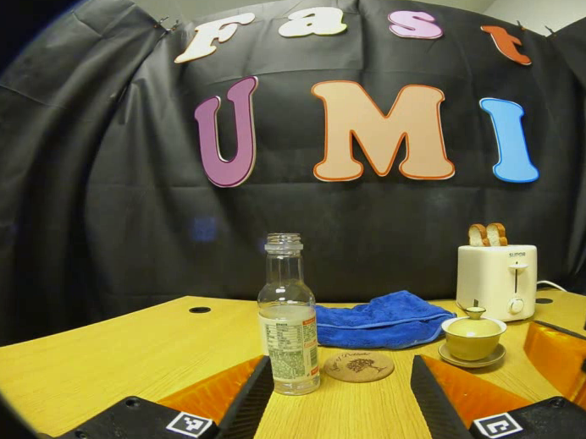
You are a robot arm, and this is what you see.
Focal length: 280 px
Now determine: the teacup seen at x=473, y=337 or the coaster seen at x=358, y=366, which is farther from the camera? the coaster
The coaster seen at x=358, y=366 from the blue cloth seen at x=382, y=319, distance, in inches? 5.1 in
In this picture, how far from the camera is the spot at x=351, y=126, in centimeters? 63.4 cm
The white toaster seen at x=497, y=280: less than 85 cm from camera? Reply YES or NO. YES
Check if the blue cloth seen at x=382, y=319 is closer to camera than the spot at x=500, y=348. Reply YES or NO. NO
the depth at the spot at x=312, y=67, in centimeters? 68.0 cm
